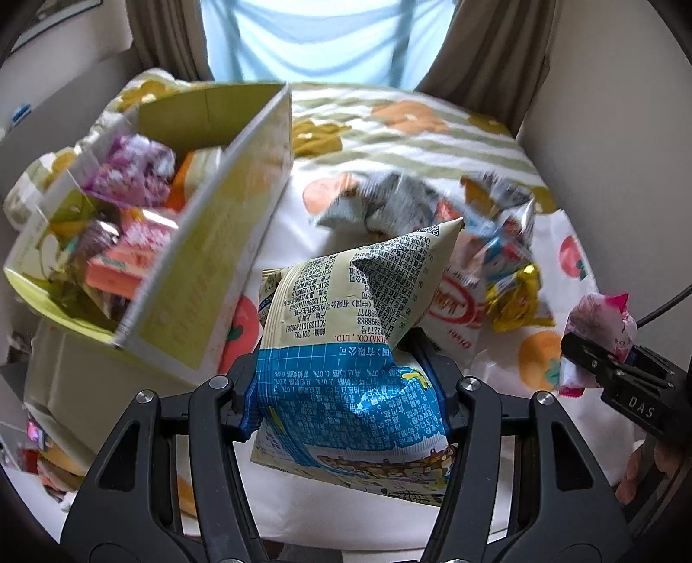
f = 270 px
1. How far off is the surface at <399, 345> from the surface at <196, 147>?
approx. 37.4 centimeters
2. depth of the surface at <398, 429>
approx. 6.5 centimeters
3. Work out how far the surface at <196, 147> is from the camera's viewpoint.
approx. 31.0 centimeters
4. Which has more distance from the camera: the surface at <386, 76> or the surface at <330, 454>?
the surface at <386, 76>
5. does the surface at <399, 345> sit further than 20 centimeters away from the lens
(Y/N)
N
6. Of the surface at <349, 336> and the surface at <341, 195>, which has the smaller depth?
the surface at <349, 336>
